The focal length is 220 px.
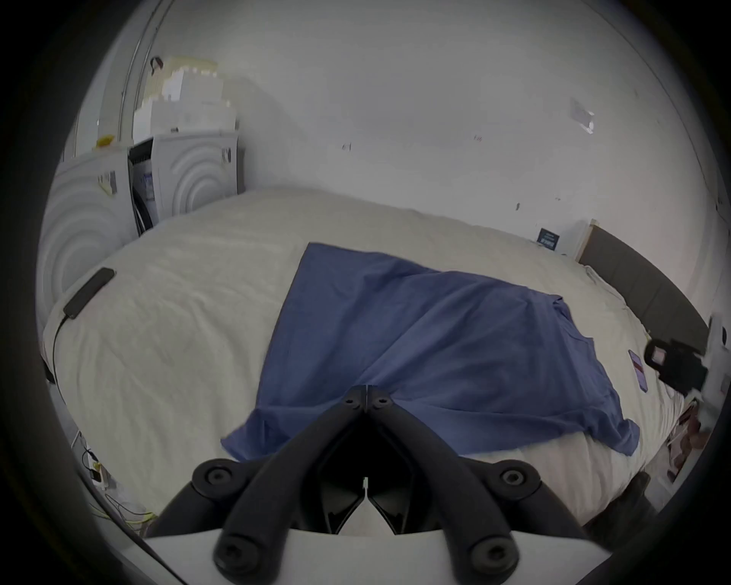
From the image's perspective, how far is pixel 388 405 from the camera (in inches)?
3.41

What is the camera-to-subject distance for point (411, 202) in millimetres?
1055

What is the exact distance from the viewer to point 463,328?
27.7 centimetres

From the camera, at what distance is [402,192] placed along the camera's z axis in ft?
3.386

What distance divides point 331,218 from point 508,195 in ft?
3.248

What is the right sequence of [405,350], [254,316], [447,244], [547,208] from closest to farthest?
1. [405,350]
2. [254,316]
3. [447,244]
4. [547,208]

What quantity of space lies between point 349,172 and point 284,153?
0.389 meters

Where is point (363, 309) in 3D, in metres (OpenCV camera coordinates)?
(-0.004, 0.022, 0.299)

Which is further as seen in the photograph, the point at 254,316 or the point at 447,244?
the point at 447,244

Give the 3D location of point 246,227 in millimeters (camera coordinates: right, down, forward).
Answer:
(-312, -171, 493)

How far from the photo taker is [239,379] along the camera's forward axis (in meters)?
0.194

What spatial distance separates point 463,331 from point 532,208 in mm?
1200

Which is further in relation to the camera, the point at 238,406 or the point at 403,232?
the point at 403,232

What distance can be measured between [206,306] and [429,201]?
3.553 ft

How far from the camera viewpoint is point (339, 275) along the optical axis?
35.6 centimetres

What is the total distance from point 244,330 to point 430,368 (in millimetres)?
232

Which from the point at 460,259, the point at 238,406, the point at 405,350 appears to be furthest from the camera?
the point at 460,259

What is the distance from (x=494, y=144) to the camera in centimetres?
80.5

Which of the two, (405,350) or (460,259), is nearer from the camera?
(405,350)

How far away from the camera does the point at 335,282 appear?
339 millimetres

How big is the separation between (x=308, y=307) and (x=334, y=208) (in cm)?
56.1

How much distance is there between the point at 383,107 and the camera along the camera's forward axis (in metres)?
0.796

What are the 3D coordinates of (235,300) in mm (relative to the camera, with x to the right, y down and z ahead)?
(-194, 11, 284)
